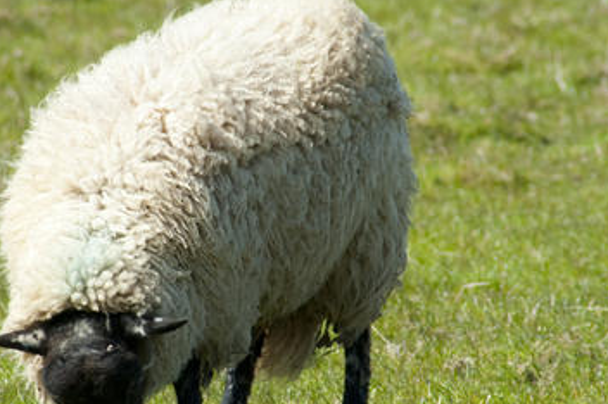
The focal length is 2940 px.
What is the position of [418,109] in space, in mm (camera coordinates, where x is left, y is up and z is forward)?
(-1088, 876, 27945)

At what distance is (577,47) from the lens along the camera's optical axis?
31.7m

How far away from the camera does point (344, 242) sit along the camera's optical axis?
50.4ft

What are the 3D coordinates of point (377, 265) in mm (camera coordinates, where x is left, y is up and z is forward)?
(-396, -340, 15875)

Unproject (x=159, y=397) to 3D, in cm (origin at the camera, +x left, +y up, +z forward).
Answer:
(85, -116, 1738)

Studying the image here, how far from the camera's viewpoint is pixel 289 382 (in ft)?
57.3

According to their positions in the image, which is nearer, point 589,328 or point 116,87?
point 116,87

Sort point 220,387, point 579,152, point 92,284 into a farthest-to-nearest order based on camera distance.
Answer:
1. point 579,152
2. point 220,387
3. point 92,284

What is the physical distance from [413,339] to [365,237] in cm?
310

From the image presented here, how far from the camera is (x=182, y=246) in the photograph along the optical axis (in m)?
13.7

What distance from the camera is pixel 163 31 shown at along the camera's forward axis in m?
15.6

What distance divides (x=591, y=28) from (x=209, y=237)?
19.3 metres

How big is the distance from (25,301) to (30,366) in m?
0.48

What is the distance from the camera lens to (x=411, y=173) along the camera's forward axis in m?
16.6

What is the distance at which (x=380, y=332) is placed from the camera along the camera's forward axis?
1914cm

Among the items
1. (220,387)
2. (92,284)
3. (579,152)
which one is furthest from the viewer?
(579,152)

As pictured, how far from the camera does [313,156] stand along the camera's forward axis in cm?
1478

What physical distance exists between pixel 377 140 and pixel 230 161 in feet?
5.91

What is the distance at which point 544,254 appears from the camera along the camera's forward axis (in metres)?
22.0

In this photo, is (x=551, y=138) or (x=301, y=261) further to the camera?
(x=551, y=138)

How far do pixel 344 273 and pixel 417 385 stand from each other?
168 centimetres

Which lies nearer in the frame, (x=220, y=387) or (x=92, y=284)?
(x=92, y=284)

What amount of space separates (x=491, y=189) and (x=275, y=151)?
10.9m
